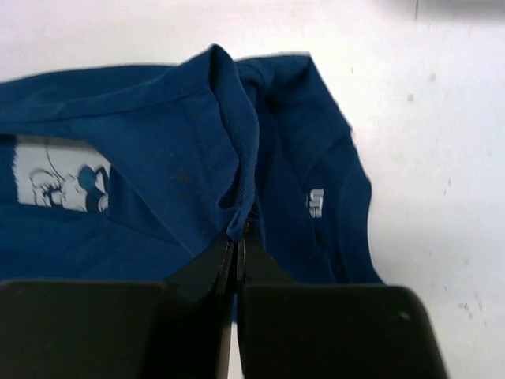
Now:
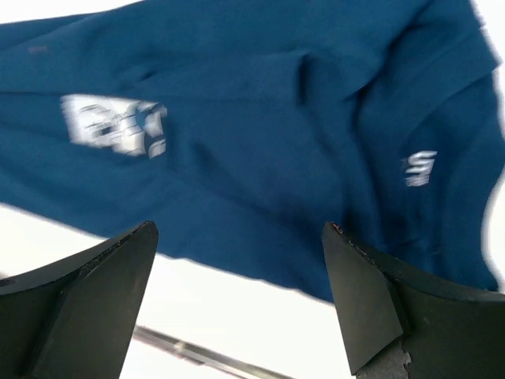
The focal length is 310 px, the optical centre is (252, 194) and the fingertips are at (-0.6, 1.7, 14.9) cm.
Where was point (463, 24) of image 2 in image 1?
[325, 103]
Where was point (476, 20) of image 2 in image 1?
[333, 101]
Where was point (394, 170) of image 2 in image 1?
[299, 204]
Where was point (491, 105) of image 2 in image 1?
[352, 155]
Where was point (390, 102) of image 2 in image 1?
[289, 156]
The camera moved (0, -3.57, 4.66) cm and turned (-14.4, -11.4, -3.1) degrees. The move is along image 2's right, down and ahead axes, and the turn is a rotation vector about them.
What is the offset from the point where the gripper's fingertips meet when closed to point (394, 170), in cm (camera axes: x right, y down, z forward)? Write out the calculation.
In image 1: (299, 204)
Lens distortion: small
Corrected for the turn = (299, 204) rotated by (14.4, 11.4, 3.1) degrees = (369, 128)
Disparity in y = 128 - 170 = -42 px
Pixels from centre = 128 - 194 = -66 px
Depth = (focal length * move down - pixels from centre * move ahead) / disparity = (310 * (-3.57) - (-66) * 4.66) / (-42) = (-1106.7 - (-307.56)) / (-42) = -799.14 / (-42) = 19.0 cm
Right of the camera = (x - centre x) * depth / focal length = (394 - 252) * 19.0 / 310 = 8.7 cm
Down from the camera = (y - centre y) * depth / focal length = (170 - 194) * 19.0 / 310 = -1.5 cm
Offset = (right, down, depth) - fingertips = (8.7, -1.5, 19.0) - (-0.6, 1.7, 14.9) = (9.3, -3.2, 4.1) cm
Would closing now pinch that exact spot? no
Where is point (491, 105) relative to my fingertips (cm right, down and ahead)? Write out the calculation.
In image 1: (352, 155)
Lens distortion: too large to triangulate
Estimated depth ≈ 16.3 cm
Right of the camera ≈ 12.8 cm
Down from the camera ≈ -4.7 cm
Offset = (right, down, depth) - fingertips = (12.8, -4.7, 16.3) - (-0.6, 1.7, 14.9) = (13.4, -6.4, 1.4) cm
Would closing now pinch that exact spot? no
